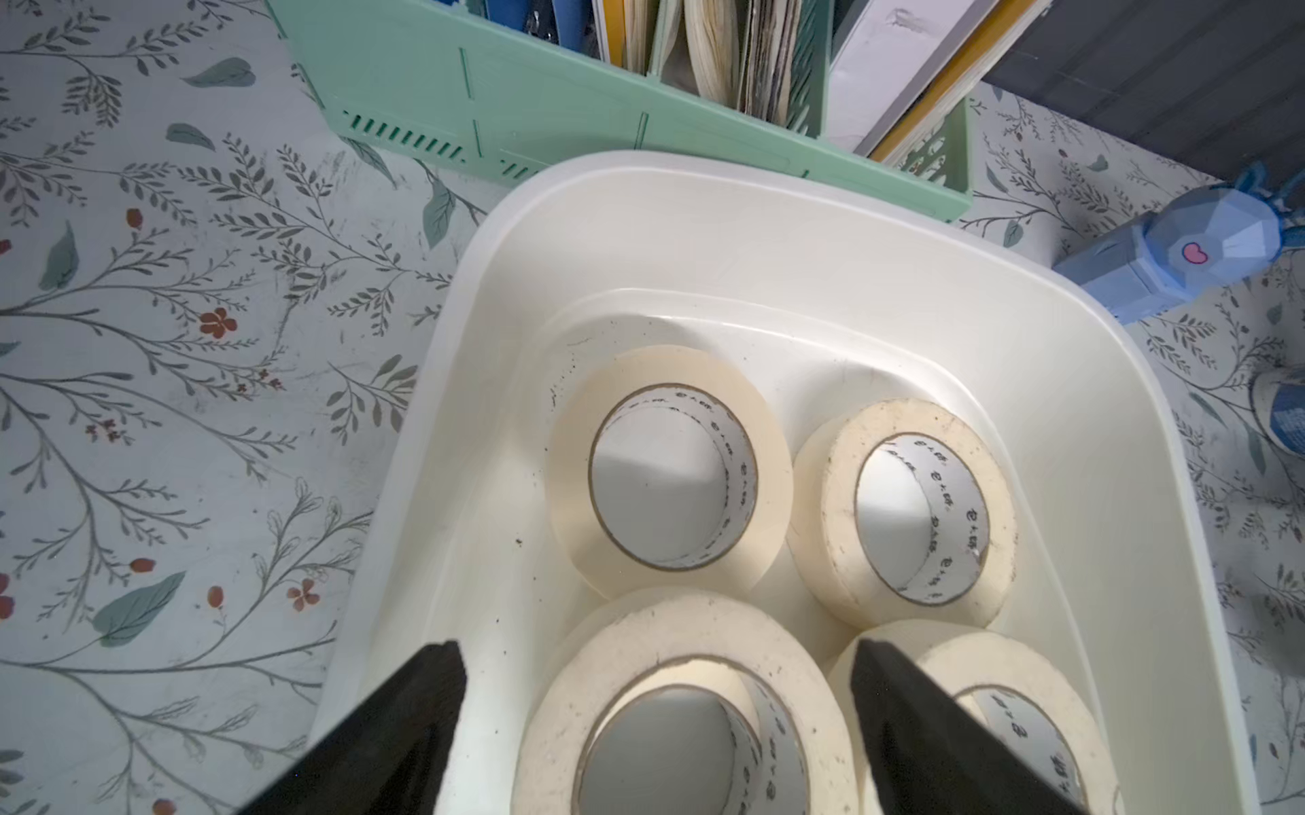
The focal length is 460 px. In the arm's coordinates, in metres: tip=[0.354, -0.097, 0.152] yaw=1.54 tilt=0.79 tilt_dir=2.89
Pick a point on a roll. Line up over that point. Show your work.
Roll: pixel (677, 628)
Going straight down, the gripper lands at: (609, 621)
Gap right in the picture ≈ 0.024 m
Gap up in the picture ≈ -0.003 m
Picture right, in the arm's axes = (cos(yaw), sin(yaw)) = (cos(1.54), sin(1.54)) = (0.031, 1.000)
Picture up, in the arm's axes = (-sin(yaw), cos(yaw)) = (-1.000, 0.031)
Move = gap right · picture right + gap up · picture up = 0.024 · (0.031, 1.000) + (-0.003) · (-1.000, 0.031) = (0.004, 0.024) m
Goal = tip + move = (0.354, -0.097) + (0.004, 0.024) = (0.358, -0.073) m
Length of the move = √(0.004² + 0.024²) = 0.024 m
Lined up before moving (within 0.02 m)? 0.024 ≥ 0.02, so no
